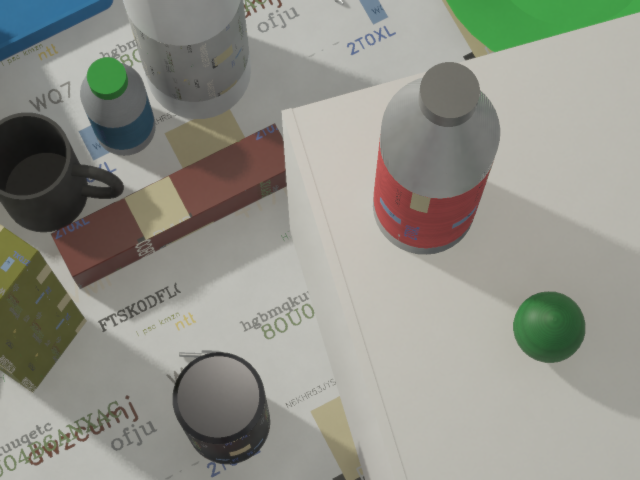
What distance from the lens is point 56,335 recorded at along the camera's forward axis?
114.8cm

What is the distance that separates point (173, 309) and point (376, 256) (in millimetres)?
319

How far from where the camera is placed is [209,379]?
1065 millimetres

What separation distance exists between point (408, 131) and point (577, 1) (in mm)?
541

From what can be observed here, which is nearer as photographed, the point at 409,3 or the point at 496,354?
the point at 496,354

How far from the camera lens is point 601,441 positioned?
35.28 inches

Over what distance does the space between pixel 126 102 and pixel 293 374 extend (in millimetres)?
250

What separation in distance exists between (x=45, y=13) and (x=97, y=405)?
13.34 inches

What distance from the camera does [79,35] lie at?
4.161ft

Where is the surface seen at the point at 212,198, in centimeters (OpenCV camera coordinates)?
(-8.5, -3.3, 118.7)

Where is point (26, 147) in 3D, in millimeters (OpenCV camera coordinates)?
(-238, -75, 1215)

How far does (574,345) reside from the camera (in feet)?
2.884

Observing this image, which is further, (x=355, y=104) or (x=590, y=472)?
(x=355, y=104)

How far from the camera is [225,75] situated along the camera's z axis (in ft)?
3.872

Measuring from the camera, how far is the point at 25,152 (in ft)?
4.013

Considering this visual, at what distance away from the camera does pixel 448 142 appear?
771mm

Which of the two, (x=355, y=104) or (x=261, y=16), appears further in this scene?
(x=261, y=16)

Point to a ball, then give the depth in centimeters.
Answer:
(549, 327), 87.2 centimeters
